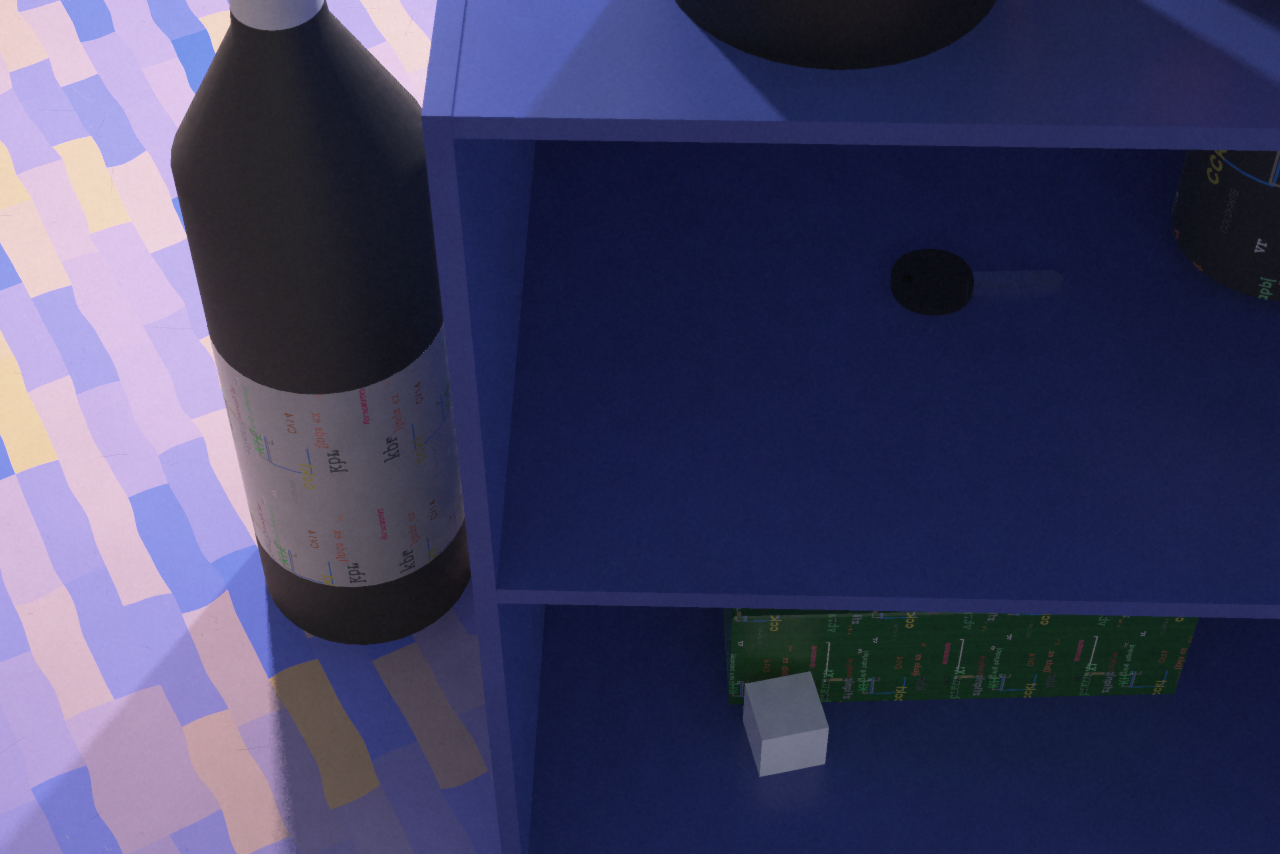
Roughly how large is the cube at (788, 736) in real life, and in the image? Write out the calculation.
Physical span ~ 3.6 cm
Endpoints: (776, 678), (795, 769)
Apparent span = sqrt((795 - 776)**2 + (769 - 678)**2) = 93 px
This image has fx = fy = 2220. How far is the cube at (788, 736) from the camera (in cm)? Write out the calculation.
Depth = focal length * physical span / apparent span = 2220 * 3.6 / 93 = 85.9 cm
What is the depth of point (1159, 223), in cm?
77.2
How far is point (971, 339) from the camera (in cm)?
73.7
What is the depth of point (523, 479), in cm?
70.0
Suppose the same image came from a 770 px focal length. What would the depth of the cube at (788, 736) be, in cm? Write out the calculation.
Depth = focal length * physical span / apparent span = 770 * 3.6 / 93 = 29.8 cm
